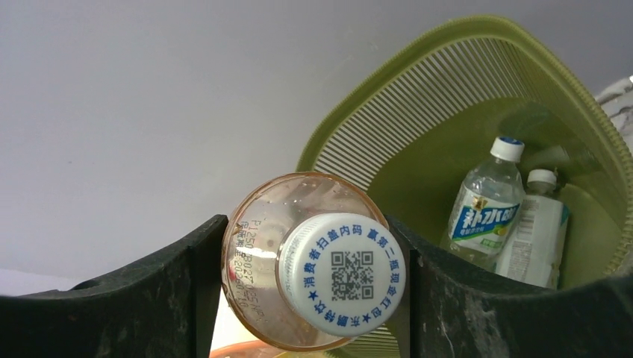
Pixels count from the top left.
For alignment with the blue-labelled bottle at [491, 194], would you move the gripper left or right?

Right

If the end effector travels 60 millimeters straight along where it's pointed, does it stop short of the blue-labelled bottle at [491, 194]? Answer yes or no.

Yes

